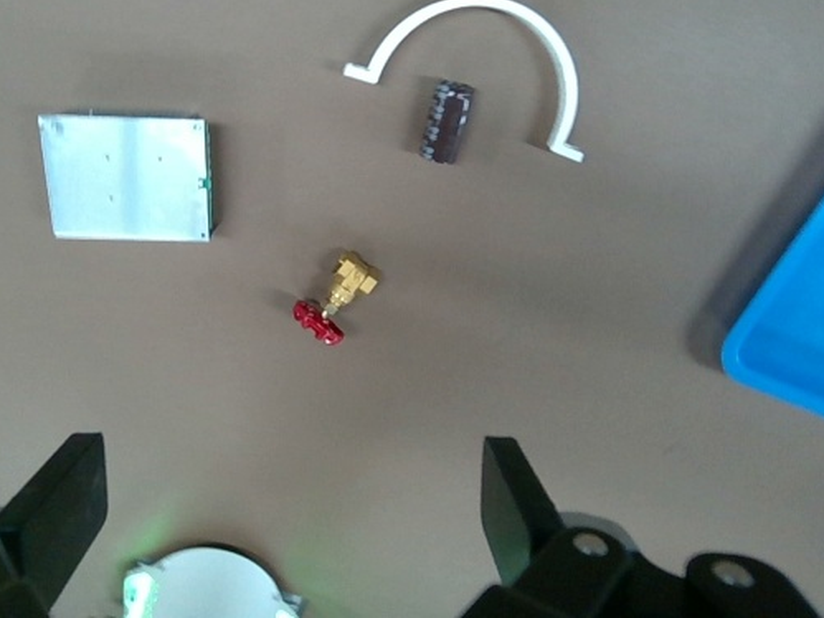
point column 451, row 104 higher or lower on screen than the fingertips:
higher
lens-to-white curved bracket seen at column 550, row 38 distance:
18.6in
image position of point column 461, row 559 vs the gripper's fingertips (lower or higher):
lower
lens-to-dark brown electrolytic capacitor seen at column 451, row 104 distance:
19.3in
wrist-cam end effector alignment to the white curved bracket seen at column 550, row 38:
6.7in to the right / 6.9in up
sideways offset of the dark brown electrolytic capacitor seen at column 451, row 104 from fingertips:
3.9in to the right
